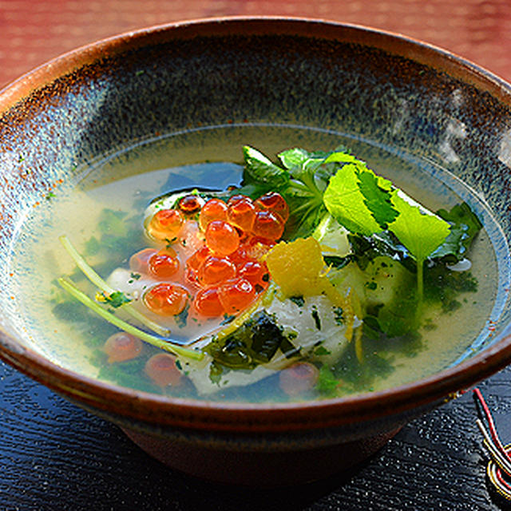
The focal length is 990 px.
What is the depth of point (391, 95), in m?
0.224
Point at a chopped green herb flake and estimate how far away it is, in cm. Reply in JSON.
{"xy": [113, 299], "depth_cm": 18.6}
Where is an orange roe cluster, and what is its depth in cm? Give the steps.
Position in the image: (211, 253)
Endpoints: (144, 295), (287, 207)
Size in pixels = √((287 - 144)² + (295 - 207)²) = 168 px
Physical size ≈ 3.2 cm
Distance = focal length · physical size / size in pixels = 990 · 3.2 / 168 = 18.9 cm
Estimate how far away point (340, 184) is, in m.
0.180
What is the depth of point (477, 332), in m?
0.178
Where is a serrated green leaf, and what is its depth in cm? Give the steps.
Position in the image: (350, 202)
Endpoints: (337, 172), (365, 235)
Size in pixels = √((365 - 337)² + (235 - 172)²) = 69 px
Physical size ≈ 1.3 cm
Distance = focal length · physical size / size in pixels = 990 · 1.3 / 69 = 18.7 cm
